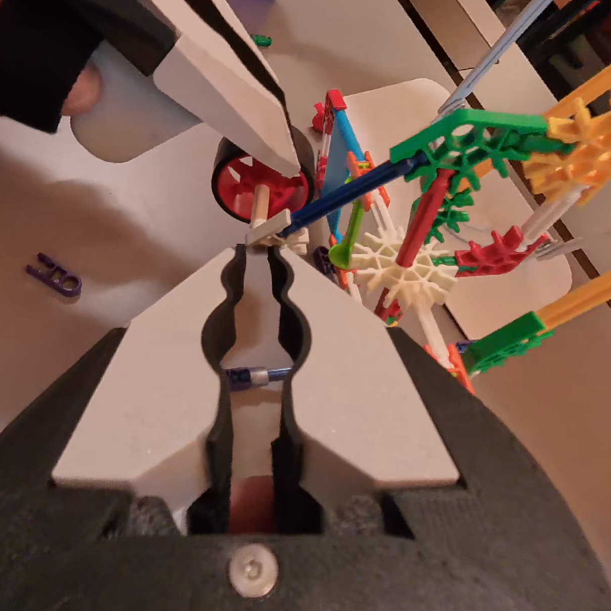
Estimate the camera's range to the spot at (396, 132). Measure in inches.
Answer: roughly 13 inches
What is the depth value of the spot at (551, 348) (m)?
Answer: roughly 0.34 metres
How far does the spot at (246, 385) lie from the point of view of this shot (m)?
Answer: roughly 0.20 metres
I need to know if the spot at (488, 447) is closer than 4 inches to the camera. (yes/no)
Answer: yes
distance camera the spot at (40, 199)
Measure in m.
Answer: roughly 0.18 metres
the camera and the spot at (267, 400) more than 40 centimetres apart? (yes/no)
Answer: no
